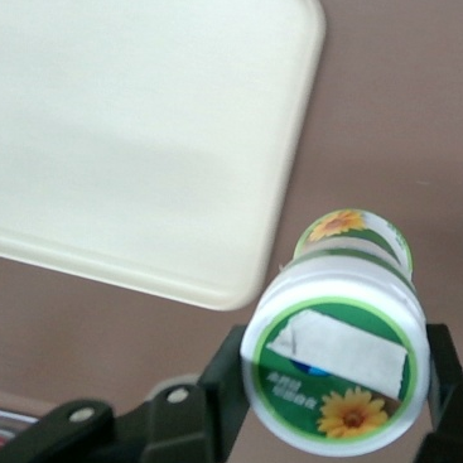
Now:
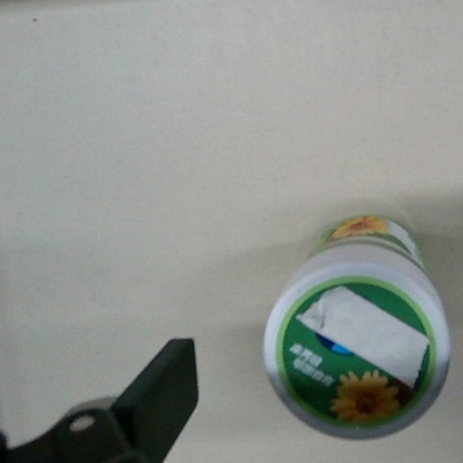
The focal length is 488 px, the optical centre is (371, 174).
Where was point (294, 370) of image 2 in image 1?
moved
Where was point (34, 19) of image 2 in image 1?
out of view
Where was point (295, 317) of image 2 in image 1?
moved
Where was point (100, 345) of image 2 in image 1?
out of view
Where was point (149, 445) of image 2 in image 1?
on the gripper
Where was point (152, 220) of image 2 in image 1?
out of view
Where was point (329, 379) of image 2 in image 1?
moved
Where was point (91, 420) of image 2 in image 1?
on the gripper
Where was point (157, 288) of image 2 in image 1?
out of view
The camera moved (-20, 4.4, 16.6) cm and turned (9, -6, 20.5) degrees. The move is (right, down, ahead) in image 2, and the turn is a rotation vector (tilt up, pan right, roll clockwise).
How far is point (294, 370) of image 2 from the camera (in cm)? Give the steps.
Match in image 1: it moved, so can't triangulate
Depth ≈ 14.2 cm
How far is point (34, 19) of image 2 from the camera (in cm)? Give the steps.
Match in image 1: out of view, so can't triangulate
Depth ≈ 21.6 cm
